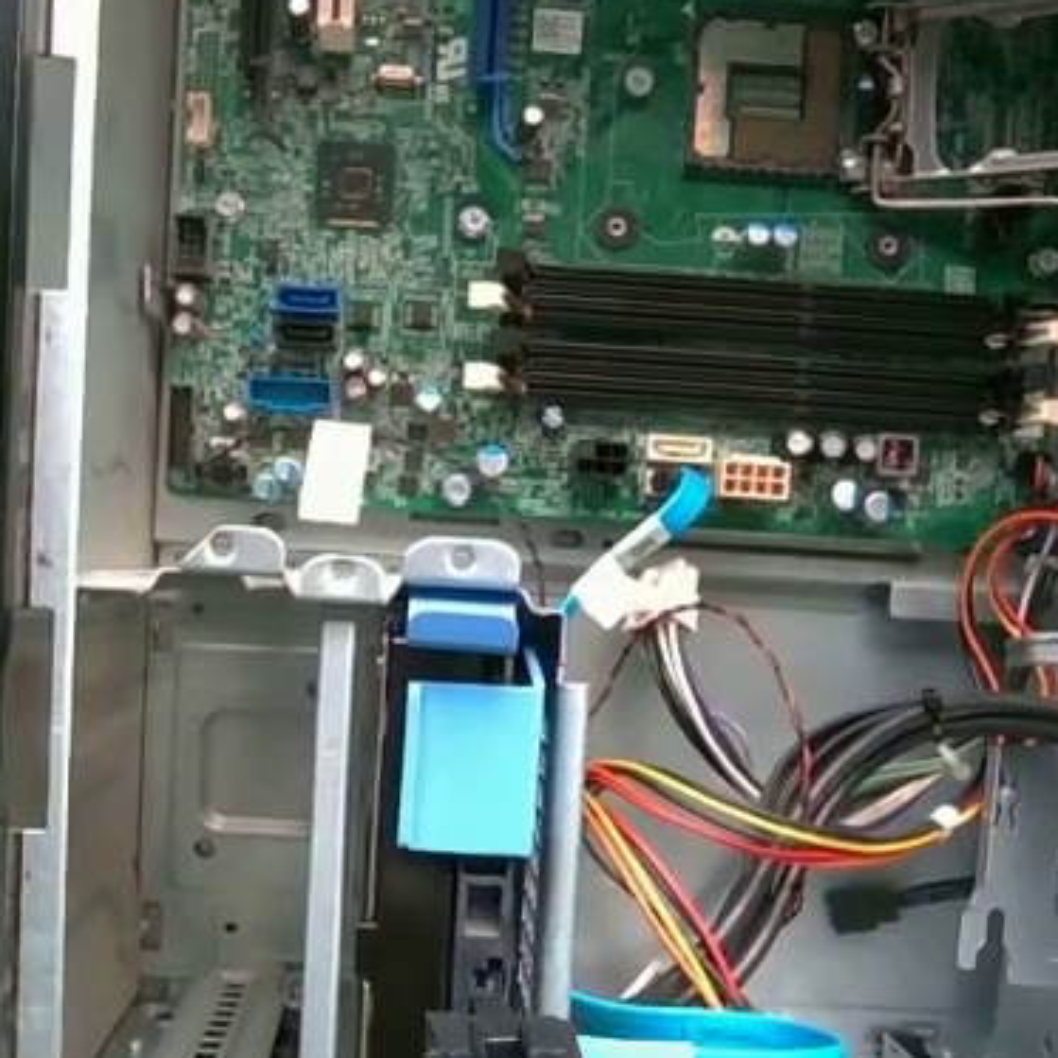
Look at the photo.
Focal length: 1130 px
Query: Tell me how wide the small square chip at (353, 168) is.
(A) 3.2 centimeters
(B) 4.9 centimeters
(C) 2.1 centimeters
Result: C
